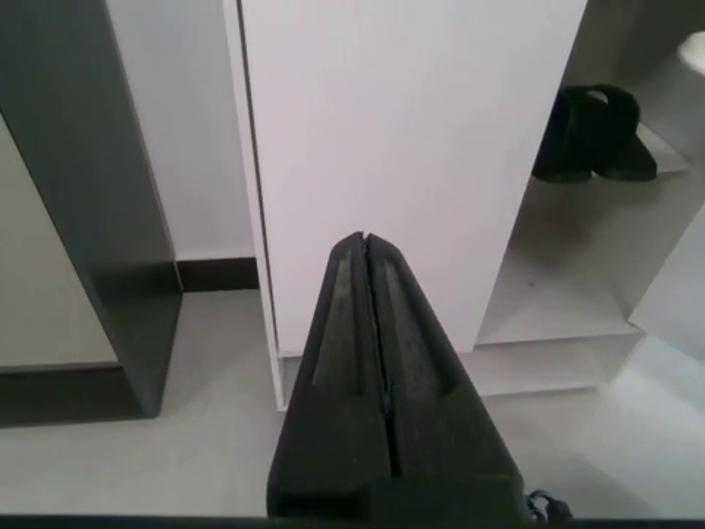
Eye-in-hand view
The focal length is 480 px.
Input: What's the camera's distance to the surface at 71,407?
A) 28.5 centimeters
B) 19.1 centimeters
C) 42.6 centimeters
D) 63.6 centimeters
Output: D) 63.6 centimeters
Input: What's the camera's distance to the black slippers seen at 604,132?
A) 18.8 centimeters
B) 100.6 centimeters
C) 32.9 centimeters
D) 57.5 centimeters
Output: D) 57.5 centimeters
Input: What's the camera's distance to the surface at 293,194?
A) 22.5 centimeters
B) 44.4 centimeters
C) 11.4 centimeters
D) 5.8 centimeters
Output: B) 44.4 centimeters
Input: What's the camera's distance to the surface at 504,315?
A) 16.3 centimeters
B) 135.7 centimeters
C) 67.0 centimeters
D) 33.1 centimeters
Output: C) 67.0 centimeters
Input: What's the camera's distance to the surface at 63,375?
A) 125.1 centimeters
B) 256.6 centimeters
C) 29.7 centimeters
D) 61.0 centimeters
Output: D) 61.0 centimeters
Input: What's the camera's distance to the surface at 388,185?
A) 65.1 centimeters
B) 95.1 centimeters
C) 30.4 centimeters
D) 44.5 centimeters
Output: D) 44.5 centimeters
